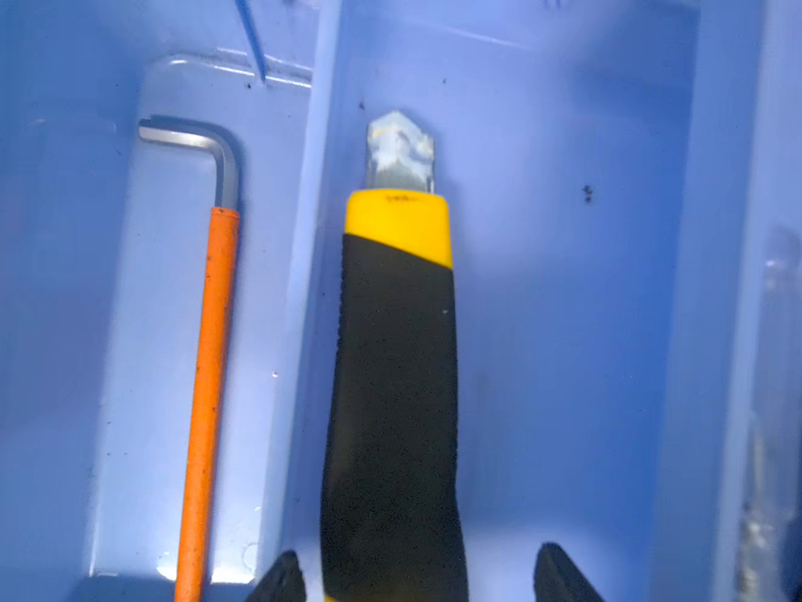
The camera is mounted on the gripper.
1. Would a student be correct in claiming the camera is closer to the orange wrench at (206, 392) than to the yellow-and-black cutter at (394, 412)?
no
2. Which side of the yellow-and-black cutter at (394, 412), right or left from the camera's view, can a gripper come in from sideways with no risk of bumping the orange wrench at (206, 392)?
right
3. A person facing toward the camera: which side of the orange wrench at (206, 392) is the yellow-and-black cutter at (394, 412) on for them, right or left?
left
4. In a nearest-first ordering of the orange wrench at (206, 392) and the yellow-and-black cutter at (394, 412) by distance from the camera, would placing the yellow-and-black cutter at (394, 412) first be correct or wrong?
correct
